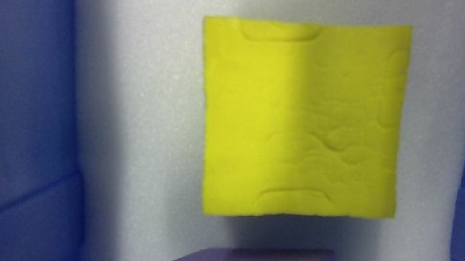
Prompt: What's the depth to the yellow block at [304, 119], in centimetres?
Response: 12.9

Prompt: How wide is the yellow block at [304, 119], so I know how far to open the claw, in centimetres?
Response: 5.7

